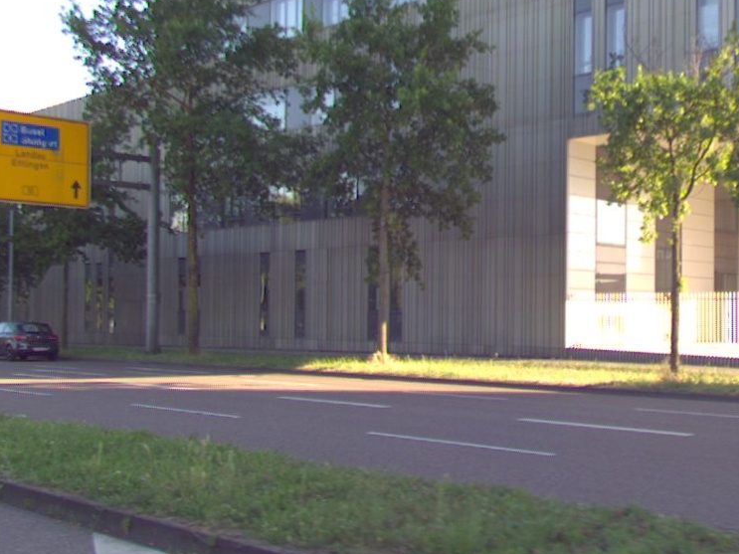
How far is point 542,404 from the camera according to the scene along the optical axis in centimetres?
1887

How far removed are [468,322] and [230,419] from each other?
20.6 m

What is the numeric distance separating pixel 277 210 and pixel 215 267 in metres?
11.3

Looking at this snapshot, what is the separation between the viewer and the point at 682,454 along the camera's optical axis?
35.6ft

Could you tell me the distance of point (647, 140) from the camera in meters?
21.0

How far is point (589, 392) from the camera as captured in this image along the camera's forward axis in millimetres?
21083

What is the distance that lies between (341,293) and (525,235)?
10078mm

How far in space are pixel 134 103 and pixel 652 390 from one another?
80.7 feet

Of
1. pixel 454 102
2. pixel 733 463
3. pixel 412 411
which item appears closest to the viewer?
pixel 733 463

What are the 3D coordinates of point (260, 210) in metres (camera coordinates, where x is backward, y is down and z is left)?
(-40.10, -2.53, 4.09)

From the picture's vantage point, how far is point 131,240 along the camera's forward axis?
43.0m

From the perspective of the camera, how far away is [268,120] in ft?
120

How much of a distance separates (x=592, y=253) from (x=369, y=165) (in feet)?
28.6

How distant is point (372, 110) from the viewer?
27.8 m

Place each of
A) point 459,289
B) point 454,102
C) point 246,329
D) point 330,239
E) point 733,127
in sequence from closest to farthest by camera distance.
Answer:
point 733,127 < point 454,102 < point 459,289 < point 330,239 < point 246,329

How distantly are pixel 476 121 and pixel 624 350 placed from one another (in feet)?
34.9

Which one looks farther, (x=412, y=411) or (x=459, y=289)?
(x=459, y=289)

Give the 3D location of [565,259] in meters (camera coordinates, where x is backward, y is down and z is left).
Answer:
(-32.10, -0.58, -6.48)

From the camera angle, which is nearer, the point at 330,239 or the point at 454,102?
the point at 454,102

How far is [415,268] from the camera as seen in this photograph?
31218 millimetres

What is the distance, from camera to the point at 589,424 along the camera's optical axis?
48.0ft

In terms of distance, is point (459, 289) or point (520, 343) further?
point (459, 289)

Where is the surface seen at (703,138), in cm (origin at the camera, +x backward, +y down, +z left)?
(-1945, -276, -679)
